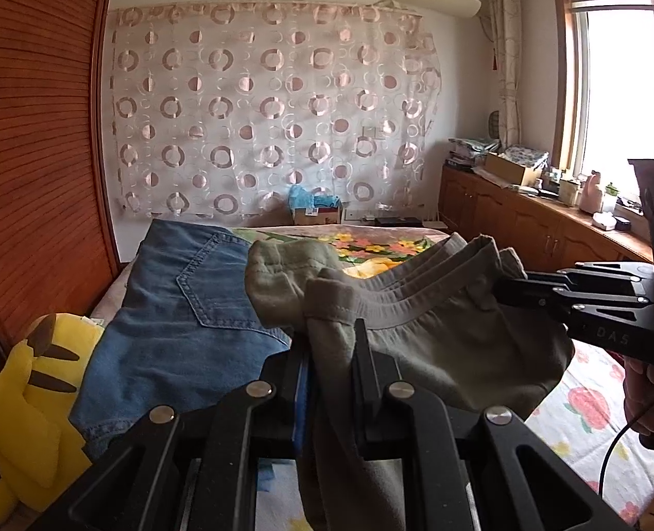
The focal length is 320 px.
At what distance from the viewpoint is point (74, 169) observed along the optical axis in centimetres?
73.5

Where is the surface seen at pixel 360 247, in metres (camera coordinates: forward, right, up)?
(1.342, 0.140, 0.077)

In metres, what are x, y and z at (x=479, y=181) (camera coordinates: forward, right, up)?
(1.818, 0.973, 0.531)

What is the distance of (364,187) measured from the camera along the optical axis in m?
2.113

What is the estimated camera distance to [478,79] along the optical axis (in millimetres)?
1907

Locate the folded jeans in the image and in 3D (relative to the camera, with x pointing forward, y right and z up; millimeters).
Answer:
(183, 313), at (262, -128, -44)

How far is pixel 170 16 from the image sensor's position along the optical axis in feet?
4.381

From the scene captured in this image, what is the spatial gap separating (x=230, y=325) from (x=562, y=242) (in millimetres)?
1593

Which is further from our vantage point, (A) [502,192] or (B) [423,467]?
(A) [502,192]

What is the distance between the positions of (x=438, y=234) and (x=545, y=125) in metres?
1.139

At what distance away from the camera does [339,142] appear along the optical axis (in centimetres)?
197.1

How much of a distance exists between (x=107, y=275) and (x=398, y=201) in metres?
1.856

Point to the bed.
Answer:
(591, 401)

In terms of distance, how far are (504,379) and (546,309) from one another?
0.053 m

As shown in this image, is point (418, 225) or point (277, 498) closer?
point (277, 498)

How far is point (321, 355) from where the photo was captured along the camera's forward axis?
3.99 inches

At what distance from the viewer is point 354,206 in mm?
2152

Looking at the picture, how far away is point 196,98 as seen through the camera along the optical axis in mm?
1640

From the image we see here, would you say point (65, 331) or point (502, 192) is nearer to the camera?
point (65, 331)

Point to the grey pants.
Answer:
(442, 334)
